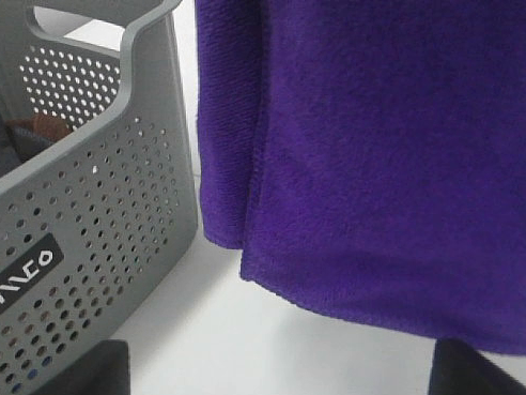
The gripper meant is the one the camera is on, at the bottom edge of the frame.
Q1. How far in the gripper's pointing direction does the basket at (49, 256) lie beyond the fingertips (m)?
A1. Approximately 0.164 metres.

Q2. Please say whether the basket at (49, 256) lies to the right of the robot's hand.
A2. no

